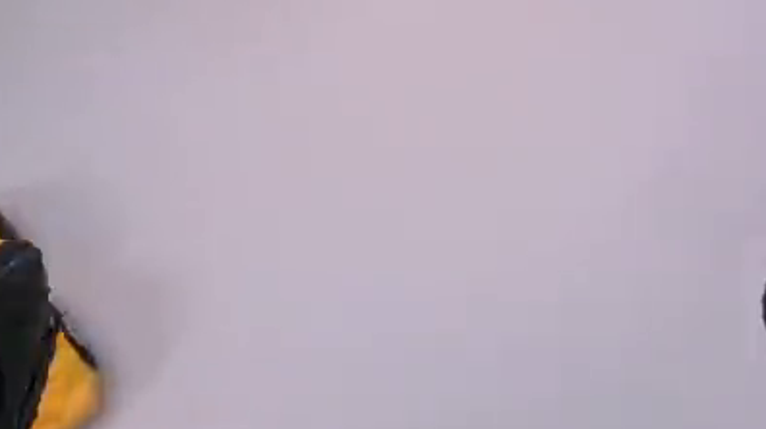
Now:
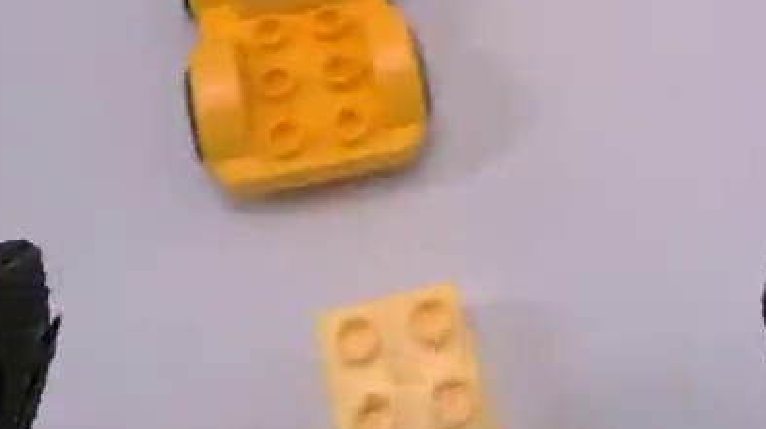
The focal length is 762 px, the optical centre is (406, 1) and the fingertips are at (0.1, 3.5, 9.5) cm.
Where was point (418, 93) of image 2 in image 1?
[76, 357]
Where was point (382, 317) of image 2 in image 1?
out of view
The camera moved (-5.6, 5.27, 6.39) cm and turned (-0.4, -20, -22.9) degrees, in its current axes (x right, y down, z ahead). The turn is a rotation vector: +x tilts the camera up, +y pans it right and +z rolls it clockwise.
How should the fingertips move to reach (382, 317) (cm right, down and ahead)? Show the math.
Match in image 1: out of view, so can't triangulate
Estimated depth ~ 16.2 cm
Right of the camera = (x - centre x) * depth / focal length = (382 - 406) * 16.2 / 762 = -0.5 cm
Down from the camera = (y - centre y) * depth / focal length = (317 - 1) * 16.2 / 762 = 6.7 cm
Offset = (right, down, depth) - fingertips = (-0.5, 6.7, 16.2) - (0.1, 3.5, 9.5) = (-0.6, 3.2, 6.7) cm
Between the fingers? no
